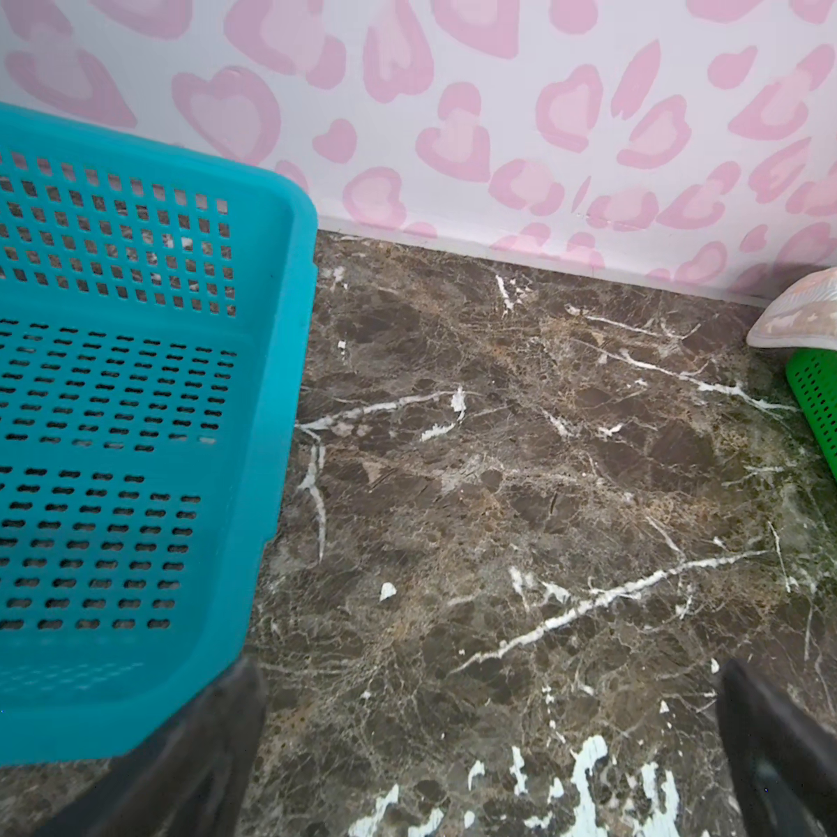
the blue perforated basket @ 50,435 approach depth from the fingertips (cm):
17.1
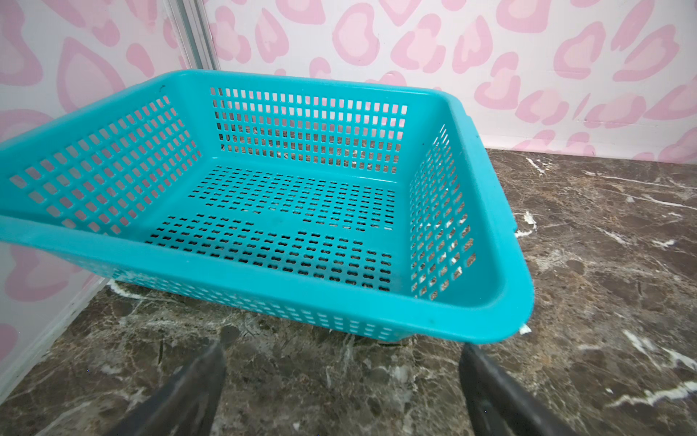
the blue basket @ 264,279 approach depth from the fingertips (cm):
2.3
